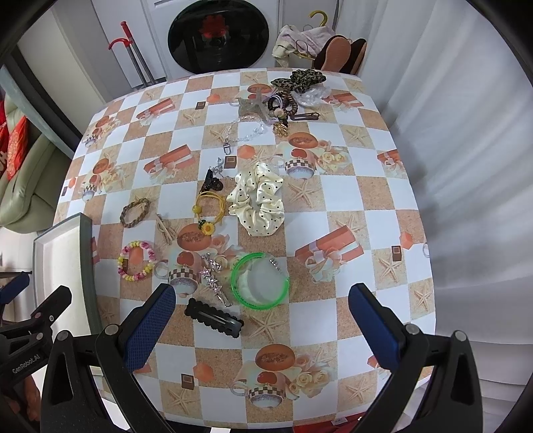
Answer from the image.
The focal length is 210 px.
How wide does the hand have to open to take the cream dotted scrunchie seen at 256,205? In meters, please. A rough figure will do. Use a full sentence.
To grasp the cream dotted scrunchie seen at 256,205, the gripper must open about 0.07 meters.

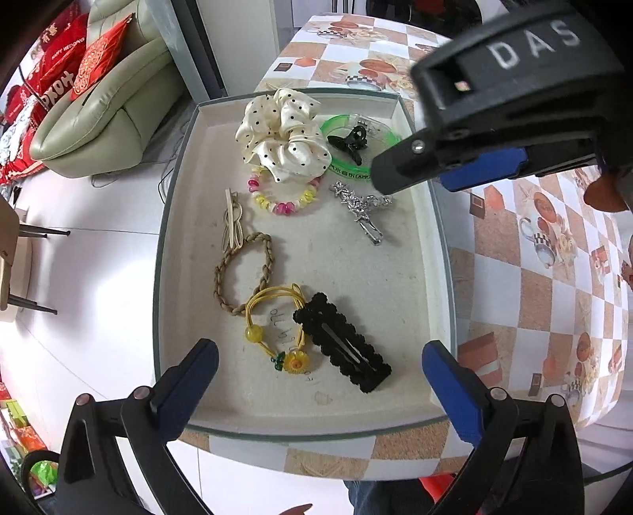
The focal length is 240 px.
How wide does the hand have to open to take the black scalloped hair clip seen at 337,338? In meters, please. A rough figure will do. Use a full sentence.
To grasp the black scalloped hair clip seen at 337,338, the gripper must open about 0.03 meters.

